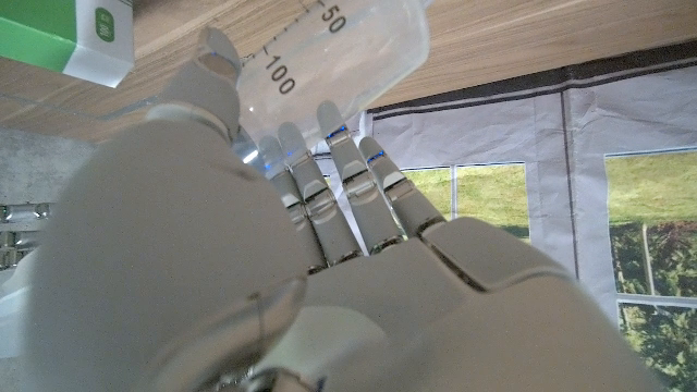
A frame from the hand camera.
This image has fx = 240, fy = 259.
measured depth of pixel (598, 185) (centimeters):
37.8
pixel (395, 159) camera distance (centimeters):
51.4
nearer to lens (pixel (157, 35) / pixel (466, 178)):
pixel (157, 35)
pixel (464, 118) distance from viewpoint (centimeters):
47.0
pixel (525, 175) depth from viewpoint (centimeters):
42.2
